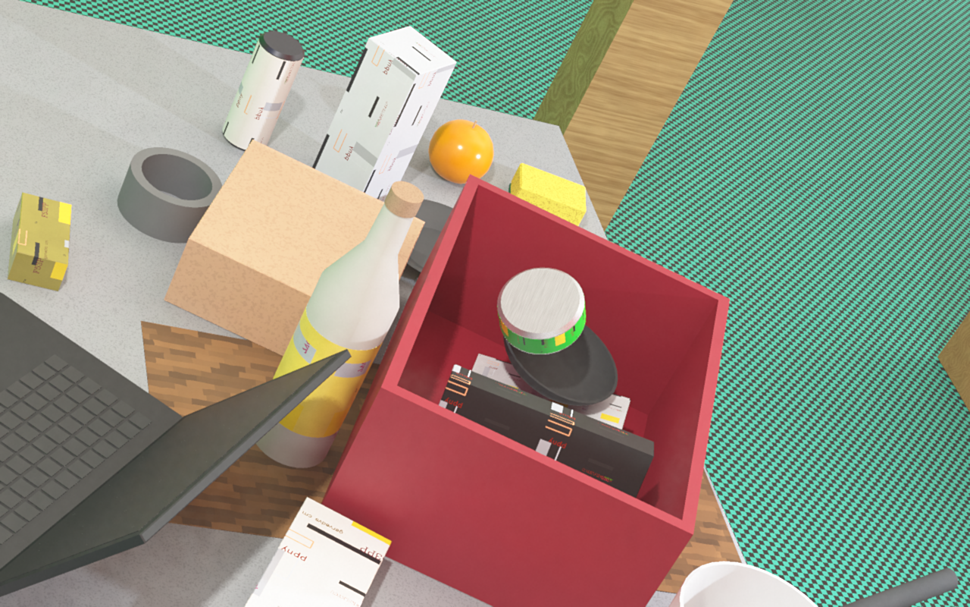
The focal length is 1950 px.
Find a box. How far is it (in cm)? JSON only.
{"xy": [384, 111], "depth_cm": 212.3}
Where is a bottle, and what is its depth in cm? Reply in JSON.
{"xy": [341, 324], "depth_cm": 172.2}
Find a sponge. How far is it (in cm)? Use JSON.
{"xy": [549, 193], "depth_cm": 232.5}
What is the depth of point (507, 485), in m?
1.71
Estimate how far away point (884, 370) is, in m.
3.67
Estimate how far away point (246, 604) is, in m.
1.61
